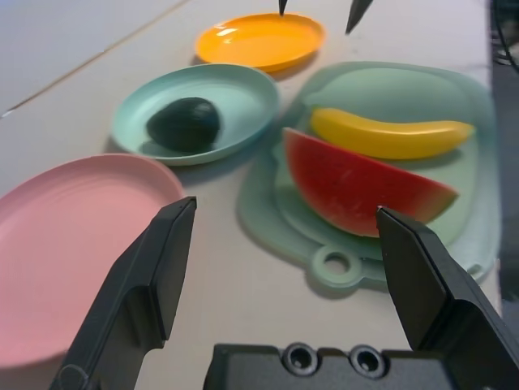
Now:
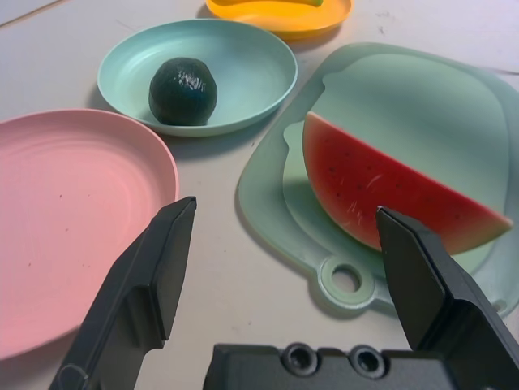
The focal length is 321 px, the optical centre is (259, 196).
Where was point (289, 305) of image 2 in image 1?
[289, 292]
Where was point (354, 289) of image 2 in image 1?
[344, 271]
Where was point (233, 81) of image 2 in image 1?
[227, 113]
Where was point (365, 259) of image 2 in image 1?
[351, 246]
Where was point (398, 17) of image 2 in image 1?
[369, 36]
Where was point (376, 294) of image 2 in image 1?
[365, 274]
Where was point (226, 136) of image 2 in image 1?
[224, 159]
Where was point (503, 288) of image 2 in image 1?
[477, 255]
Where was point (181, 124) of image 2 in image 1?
[184, 155]
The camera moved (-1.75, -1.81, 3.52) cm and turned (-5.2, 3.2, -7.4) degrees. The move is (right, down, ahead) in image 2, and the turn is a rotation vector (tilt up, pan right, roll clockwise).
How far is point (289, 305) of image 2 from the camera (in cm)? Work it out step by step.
Same point in image 1: (289, 292)
Lens distortion: small
Corrected for the turn = (289, 292) rotated by (5.2, -3.2, 7.4) degrees = (260, 263)
Parallax in y = 263 - 305 = -42 px
Pixels from centre = 263 - 196 = 67 px
Depth = (focal length * move down - pixels from centre * move ahead) / parallax = (321 * (-1.81) - 67 * 3.52) / (-42) = (-581.01 - 235.84) / (-42) = -816.85 / (-42) = 19.4 cm
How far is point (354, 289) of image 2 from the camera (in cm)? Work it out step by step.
Same point in image 1: (344, 271)
Lens distortion: small
Corrected for the turn = (344, 271) rotated by (5.2, -3.2, 7.4) degrees = (316, 249)
Parallax in y = 249 - 289 = -40 px
Pixels from centre = 249 - 196 = 53 px
Depth = (focal length * move down - pixels from centre * move ahead) / parallax = (321 * (-1.81) - 53 * 3.52) / (-40) = (-581.01 - 186.56) / (-40) = -767.57 / (-40) = 19.2 cm
